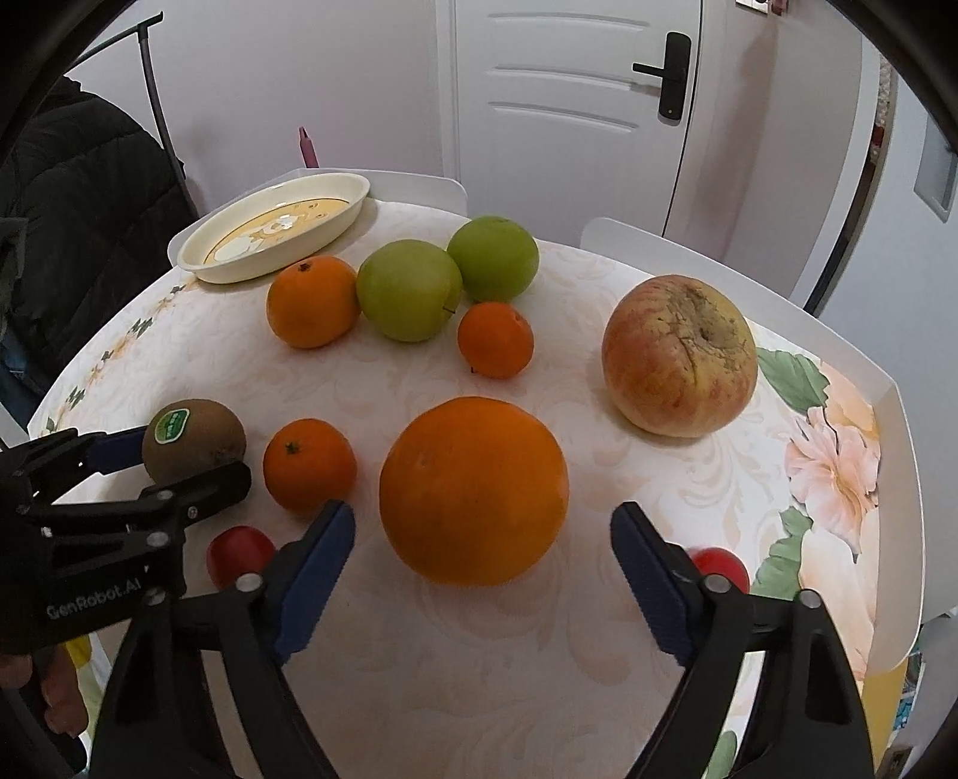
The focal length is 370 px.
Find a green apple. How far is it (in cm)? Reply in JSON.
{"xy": [407, 285], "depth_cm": 16.0}
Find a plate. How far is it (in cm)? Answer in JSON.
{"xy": [277, 225], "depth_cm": 30.0}
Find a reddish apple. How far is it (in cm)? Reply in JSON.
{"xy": [680, 361], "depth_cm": 11.3}
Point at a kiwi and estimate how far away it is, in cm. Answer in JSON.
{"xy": [194, 436], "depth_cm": 11.5}
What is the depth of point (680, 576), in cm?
6.8
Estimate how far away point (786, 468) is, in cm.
13.9
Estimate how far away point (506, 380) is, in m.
0.17
